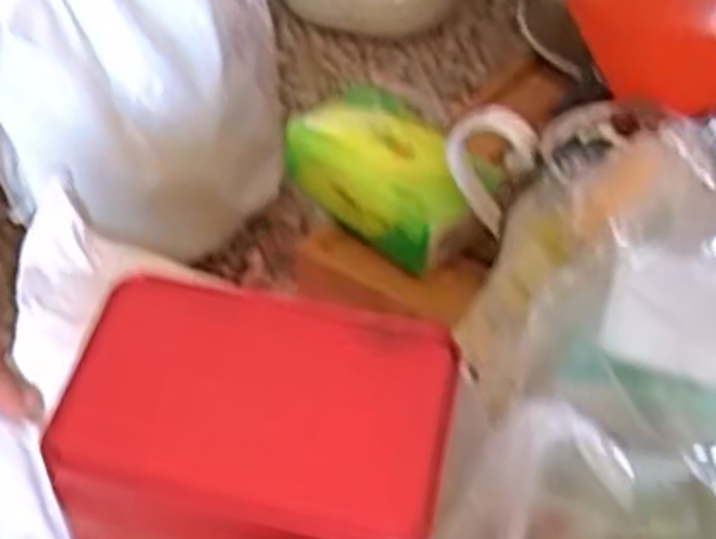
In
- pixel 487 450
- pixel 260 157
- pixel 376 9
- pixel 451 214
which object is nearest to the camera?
pixel 487 450

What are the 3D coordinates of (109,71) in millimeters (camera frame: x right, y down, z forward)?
(-139, -111, 579)

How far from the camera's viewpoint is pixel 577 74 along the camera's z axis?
2.367 ft

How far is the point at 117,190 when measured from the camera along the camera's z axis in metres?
0.602

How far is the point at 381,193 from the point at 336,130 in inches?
2.03

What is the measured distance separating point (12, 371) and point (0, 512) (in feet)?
0.254

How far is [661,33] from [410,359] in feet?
0.894

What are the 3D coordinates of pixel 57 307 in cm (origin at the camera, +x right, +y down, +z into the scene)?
(-16.3, 2.0, 55.7)

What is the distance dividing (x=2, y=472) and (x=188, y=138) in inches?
8.61

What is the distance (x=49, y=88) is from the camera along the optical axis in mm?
552

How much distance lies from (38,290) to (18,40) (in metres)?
0.132

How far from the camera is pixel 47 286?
0.562 meters

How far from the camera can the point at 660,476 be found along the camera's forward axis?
37.9 centimetres

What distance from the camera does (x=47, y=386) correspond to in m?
0.539

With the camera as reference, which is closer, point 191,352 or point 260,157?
point 191,352

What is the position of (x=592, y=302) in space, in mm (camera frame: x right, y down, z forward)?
(86, 12, 398)

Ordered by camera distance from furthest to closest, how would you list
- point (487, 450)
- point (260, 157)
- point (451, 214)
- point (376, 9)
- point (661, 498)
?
point (376, 9) → point (260, 157) → point (451, 214) → point (661, 498) → point (487, 450)

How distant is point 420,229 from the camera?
0.565 metres

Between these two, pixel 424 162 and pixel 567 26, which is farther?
pixel 567 26

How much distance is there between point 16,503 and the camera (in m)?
0.490

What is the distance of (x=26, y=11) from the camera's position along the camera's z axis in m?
0.538

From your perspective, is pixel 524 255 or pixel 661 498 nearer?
pixel 661 498
